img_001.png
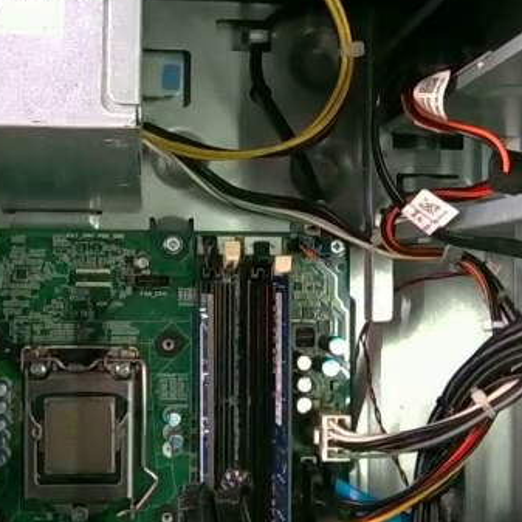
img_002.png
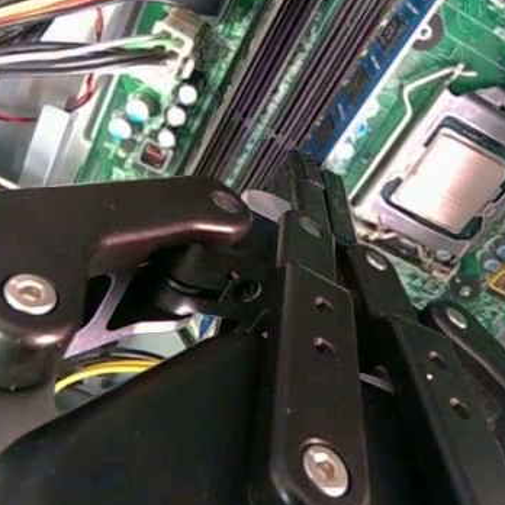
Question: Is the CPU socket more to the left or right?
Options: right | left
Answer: right

